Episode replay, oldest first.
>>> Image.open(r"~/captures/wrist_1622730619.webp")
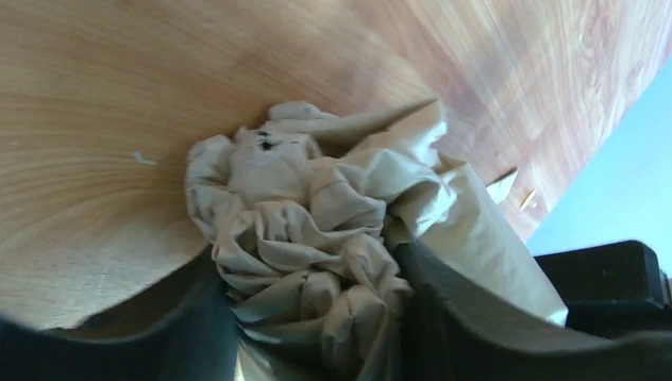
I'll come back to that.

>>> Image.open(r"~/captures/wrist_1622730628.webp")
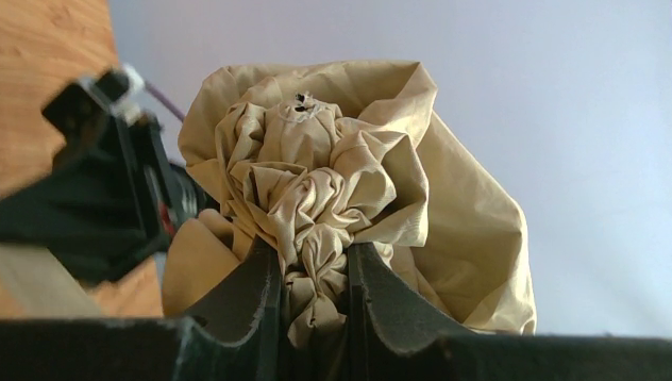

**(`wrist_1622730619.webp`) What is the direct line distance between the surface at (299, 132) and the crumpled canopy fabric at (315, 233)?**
Approximately 3.1 cm.

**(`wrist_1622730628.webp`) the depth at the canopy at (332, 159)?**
11.6 cm from the camera.

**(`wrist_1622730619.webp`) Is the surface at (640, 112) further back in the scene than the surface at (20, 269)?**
yes

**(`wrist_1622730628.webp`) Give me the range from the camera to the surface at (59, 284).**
Close to 22.9 cm.

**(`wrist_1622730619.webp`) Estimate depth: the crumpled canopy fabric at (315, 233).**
The depth is 11.1 cm.

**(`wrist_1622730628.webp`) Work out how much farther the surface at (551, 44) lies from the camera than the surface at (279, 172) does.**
Estimated 64.2 cm.

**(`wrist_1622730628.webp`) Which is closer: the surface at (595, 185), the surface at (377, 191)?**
Closer: the surface at (377, 191)

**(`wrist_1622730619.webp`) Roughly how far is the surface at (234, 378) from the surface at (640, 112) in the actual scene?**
It comes to 74.1 cm.

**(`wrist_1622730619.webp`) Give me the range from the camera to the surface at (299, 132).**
Its depth is about 12.6 cm.

